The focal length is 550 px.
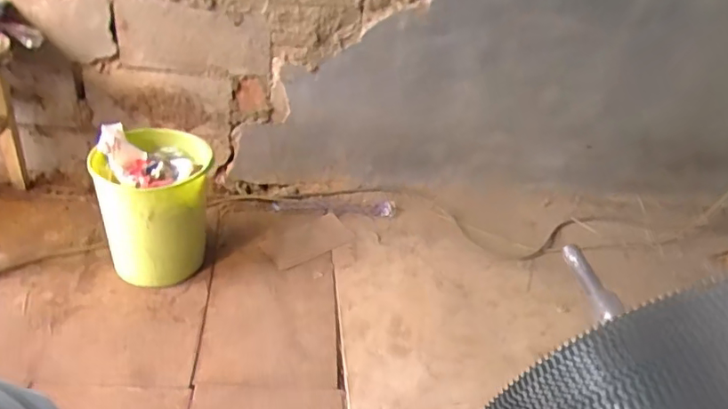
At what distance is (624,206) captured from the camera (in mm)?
1658

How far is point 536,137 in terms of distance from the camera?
159.0 cm

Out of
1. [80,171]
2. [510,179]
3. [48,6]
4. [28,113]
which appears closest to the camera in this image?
[48,6]

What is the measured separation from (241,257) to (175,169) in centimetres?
26.8

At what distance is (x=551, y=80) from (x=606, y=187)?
428 mm

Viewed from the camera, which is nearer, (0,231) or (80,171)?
(0,231)

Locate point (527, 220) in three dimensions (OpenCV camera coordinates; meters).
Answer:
(0.455, 0.046, 1.530)

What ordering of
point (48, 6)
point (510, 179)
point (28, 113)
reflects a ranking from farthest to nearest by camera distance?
1. point (510, 179)
2. point (28, 113)
3. point (48, 6)

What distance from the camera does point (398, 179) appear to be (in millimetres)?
1675

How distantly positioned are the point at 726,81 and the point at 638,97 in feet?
0.84

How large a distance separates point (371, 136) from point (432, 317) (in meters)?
0.49

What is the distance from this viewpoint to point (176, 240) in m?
1.09

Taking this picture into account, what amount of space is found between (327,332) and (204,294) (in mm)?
284

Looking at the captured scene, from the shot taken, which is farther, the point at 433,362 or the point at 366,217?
the point at 366,217

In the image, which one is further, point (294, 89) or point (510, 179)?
point (510, 179)

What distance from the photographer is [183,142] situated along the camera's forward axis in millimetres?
1129

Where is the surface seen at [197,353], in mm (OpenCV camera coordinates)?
(-329, 294, 1083)

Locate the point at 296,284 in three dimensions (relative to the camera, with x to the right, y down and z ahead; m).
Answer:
(-0.157, 0.186, 1.283)

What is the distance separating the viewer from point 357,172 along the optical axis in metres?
1.52

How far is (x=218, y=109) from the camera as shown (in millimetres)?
1311

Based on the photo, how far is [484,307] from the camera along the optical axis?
130.0cm

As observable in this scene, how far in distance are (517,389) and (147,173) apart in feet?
2.70

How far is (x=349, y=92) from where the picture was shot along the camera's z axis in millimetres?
1339
